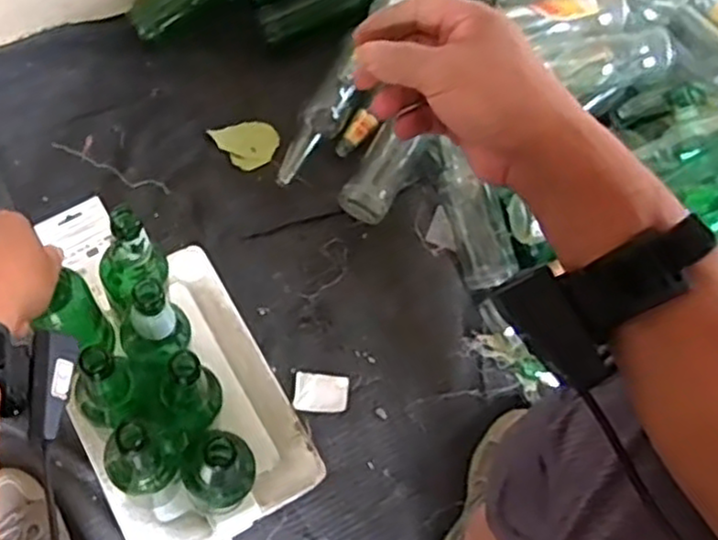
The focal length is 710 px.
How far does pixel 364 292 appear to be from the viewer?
40.34 inches

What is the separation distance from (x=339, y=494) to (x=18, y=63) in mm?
788

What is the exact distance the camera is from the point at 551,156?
1.355ft

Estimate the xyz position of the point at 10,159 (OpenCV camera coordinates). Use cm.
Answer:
(-50.9, -16.4, 96.1)

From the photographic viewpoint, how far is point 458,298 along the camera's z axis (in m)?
1.04

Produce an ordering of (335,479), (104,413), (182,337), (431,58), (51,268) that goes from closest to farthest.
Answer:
(431,58) < (51,268) < (104,413) < (182,337) < (335,479)

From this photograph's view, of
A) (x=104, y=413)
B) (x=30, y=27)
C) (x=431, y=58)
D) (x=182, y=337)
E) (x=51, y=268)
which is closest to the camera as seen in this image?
(x=431, y=58)

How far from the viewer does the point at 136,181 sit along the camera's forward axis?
1005 millimetres

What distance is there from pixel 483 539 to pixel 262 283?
428 millimetres

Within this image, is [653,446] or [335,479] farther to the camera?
[335,479]

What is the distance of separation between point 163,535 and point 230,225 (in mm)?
458

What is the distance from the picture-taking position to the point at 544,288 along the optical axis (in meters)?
0.42

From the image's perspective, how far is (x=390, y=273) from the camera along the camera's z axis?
1047mm

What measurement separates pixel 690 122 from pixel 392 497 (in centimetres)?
65.1

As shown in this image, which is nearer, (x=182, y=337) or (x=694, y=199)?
(x=182, y=337)

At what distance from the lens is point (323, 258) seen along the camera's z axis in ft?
3.38

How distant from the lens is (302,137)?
1.05 meters

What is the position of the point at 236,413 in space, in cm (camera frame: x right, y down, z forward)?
(-14.3, 16.4, 79.8)

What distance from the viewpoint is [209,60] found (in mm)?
1074

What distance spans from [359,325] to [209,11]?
1.706ft

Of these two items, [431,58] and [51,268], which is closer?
[431,58]

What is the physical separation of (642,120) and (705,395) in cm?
80.5

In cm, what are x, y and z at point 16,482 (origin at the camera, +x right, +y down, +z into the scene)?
(-41.8, 26.2, 79.4)
